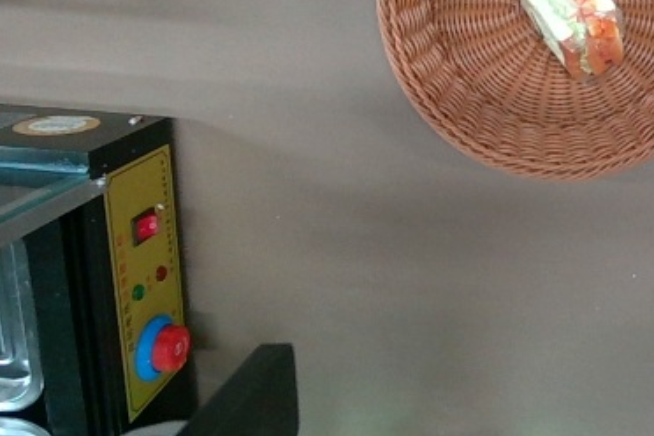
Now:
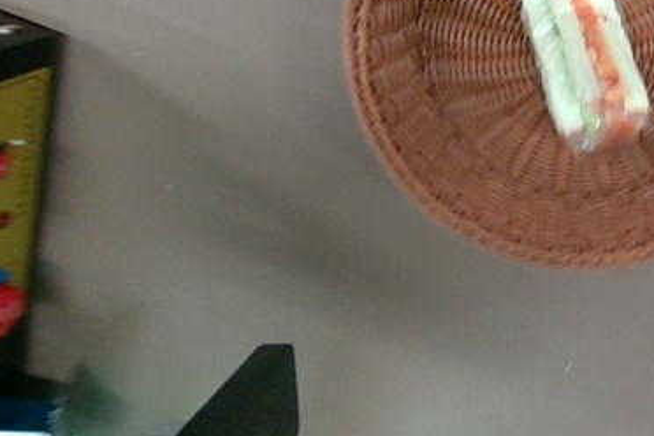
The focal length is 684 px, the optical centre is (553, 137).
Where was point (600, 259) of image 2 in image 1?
[625, 157]
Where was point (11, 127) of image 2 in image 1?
[153, 194]
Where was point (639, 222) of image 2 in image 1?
[647, 122]
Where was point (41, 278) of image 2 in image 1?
[193, 328]
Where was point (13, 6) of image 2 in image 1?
[132, 107]
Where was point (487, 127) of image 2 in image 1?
[509, 87]
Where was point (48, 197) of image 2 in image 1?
[187, 257]
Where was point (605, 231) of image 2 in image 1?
[624, 137]
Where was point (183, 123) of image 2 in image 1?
[277, 162]
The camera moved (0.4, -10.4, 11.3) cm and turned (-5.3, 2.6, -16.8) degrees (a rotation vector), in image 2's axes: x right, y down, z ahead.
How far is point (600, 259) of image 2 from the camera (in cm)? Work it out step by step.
Match in image 1: (625, 157)
Lens distortion: small
Without the rotation = (625, 157) rotated by (5.3, -2.6, 16.8) degrees = (595, 110)
Parallax in y = 110 - 259 = -149 px
Pixels from centre = 110 - 137 = -27 px
Depth = (focal length · move down - pixels from centre · move ahead) / parallax = (684 · (-10.4) - (-27) · 11.3) / (-149) = (-7113.6 - (-305.1)) / (-149) = -6808.5 / (-149) = 45.7 cm
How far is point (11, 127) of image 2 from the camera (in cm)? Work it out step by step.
Match in image 1: (153, 194)
Lens distortion: small
Without the rotation = (153, 194) rotated by (5.3, -2.6, 16.8) degrees = (119, 6)
Parallax in y = 6 - 127 = -121 px
Pixels from centre = 6 - 137 = -131 px
Depth = (focal length · move down - pixels from centre · move ahead) / parallax = (684 · (-10.4) - (-131) · 11.3) / (-121) = (-7113.6 - (-1480.3)) / (-121) = -5633.3 / (-121) = 46.6 cm
